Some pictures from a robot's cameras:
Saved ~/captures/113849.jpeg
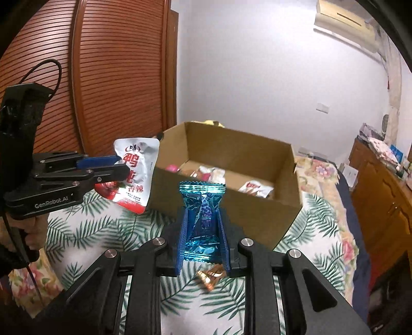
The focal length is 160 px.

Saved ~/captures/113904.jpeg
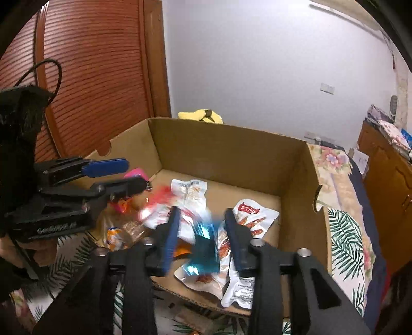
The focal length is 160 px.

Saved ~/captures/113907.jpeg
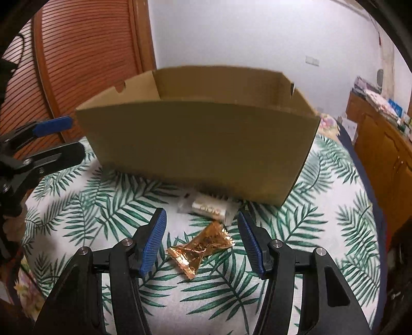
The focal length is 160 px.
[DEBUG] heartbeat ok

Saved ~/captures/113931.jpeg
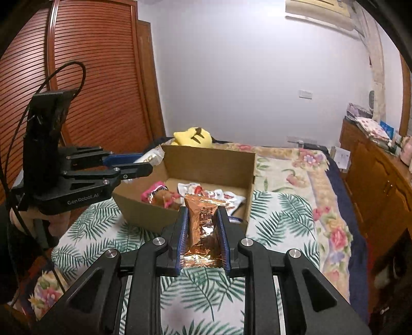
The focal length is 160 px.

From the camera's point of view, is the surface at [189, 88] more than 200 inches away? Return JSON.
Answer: {"value": false}
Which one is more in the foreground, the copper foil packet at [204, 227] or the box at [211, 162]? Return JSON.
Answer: {"value": "copper foil packet"}
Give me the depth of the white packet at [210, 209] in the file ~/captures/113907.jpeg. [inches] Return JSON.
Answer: {"value_in": 6.8}
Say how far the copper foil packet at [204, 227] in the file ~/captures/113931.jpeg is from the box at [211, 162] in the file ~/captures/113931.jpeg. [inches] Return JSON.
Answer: {"value_in": 14.4}
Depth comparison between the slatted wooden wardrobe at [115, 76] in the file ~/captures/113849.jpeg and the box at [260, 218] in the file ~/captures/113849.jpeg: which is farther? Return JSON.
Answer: {"value": "slatted wooden wardrobe"}
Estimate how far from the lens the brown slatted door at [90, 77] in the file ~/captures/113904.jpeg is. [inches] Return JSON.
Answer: {"value_in": 21.8}
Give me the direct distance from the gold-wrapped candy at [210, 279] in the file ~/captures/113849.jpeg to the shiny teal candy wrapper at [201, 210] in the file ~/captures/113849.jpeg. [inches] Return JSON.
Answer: {"value_in": 5.9}
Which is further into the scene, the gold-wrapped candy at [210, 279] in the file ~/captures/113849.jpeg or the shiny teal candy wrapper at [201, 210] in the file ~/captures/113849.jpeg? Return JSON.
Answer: {"value": "gold-wrapped candy"}
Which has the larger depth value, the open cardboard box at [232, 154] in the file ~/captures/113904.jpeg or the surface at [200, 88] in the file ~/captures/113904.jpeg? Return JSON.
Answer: {"value": "surface at [200, 88] in the file ~/captures/113904.jpeg"}
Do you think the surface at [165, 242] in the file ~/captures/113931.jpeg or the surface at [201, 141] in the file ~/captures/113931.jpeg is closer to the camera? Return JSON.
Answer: {"value": "surface at [165, 242] in the file ~/captures/113931.jpeg"}
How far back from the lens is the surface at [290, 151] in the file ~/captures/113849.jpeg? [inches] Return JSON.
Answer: {"value_in": 13.4}
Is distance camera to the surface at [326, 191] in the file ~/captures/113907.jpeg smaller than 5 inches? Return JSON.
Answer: {"value": false}
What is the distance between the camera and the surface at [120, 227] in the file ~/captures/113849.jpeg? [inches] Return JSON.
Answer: {"value_in": 10.8}
